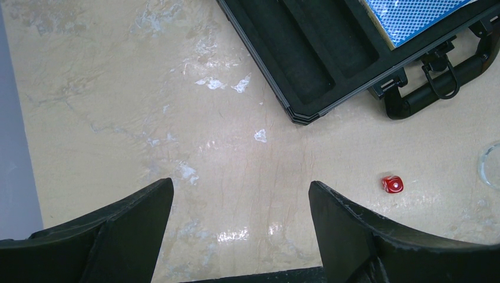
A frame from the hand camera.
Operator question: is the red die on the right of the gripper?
Yes
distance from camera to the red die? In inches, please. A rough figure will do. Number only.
12
